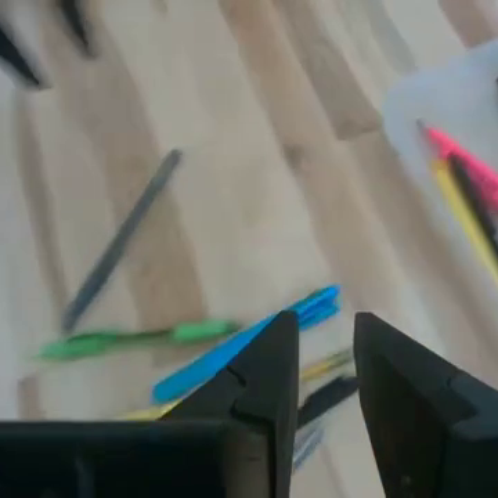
(1) If a caption for this image read 'the green pen seen at (96, 340) is on the right, the blue pen seen at (317, 309) is on the left', would the caption contain an error?
Solution: yes
(2) In a swap of the blue pen seen at (317, 309) and the green pen seen at (96, 340), is the blue pen seen at (317, 309)'s trip across the image toward the left or right?
Solution: left
